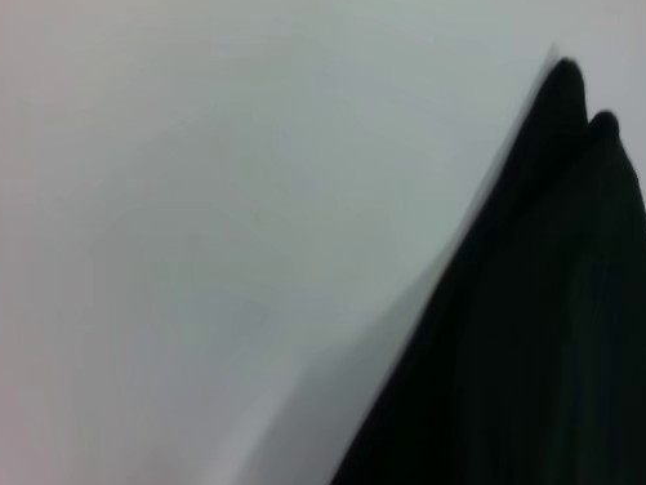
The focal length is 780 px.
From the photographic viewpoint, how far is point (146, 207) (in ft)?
0.47

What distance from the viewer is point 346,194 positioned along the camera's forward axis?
188 millimetres

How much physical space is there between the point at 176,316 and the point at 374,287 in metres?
0.07

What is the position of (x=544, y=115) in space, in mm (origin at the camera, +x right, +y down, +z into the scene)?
(73, -42, 265)

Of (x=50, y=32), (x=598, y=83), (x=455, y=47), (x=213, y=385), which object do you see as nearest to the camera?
(x=50, y=32)

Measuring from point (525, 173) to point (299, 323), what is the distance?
0.11m

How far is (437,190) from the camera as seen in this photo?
0.726 feet

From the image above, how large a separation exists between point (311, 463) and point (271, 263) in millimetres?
50

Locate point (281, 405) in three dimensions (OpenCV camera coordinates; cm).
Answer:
(-0.9, 3.6, 17.5)

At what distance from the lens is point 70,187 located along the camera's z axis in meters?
0.13

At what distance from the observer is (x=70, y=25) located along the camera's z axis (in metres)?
0.13

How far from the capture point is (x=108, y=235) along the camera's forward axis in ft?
0.45

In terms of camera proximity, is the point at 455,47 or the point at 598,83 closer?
the point at 455,47

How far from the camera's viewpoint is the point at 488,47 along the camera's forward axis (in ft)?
0.78

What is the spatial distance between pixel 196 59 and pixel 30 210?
0.150 feet

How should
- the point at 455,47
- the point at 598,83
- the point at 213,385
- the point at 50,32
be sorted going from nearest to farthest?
the point at 50,32 → the point at 213,385 → the point at 455,47 → the point at 598,83

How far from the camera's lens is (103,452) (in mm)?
138

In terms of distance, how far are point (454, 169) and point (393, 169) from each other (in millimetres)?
31

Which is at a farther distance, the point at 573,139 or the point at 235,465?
the point at 573,139

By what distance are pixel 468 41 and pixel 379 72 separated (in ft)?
0.15

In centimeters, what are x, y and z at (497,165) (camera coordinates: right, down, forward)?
(5.4, -2.4, 24.7)

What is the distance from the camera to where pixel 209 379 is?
0.16 m
